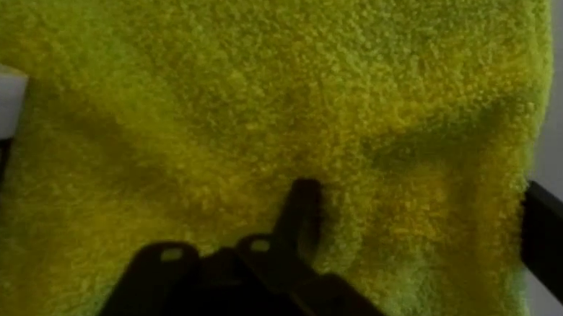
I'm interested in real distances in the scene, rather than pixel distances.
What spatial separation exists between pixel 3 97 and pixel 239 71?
2.74 inches

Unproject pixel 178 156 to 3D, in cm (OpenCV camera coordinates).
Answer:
(-3.1, 0.0, 16.1)

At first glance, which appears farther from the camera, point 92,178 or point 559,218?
point 92,178

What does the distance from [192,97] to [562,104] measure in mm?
111

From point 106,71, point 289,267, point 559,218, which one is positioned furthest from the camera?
point 106,71

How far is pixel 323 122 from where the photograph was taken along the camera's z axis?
0.494 ft

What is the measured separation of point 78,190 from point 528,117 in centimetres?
13.5

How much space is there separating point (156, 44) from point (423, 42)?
3.02 inches

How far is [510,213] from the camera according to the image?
147 millimetres

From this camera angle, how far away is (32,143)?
0.167 meters

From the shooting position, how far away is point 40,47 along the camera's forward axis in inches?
6.25

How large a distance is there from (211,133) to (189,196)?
0.068ft

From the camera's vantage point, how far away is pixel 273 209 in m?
0.162

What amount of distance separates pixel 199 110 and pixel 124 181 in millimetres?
33

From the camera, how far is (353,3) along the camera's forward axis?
14.5 cm

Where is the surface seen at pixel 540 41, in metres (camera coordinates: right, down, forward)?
(0.071, -0.032, 0.139)

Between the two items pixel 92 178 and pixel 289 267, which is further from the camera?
pixel 92 178

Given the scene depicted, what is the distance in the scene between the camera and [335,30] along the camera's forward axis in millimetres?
147

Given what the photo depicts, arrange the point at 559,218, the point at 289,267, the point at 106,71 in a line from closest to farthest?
the point at 289,267
the point at 559,218
the point at 106,71

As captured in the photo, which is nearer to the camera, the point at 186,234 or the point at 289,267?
the point at 289,267

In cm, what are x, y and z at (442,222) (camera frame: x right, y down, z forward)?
(4.7, 1.9, 15.4)

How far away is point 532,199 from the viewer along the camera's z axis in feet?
0.494

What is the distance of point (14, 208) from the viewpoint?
6.78 inches
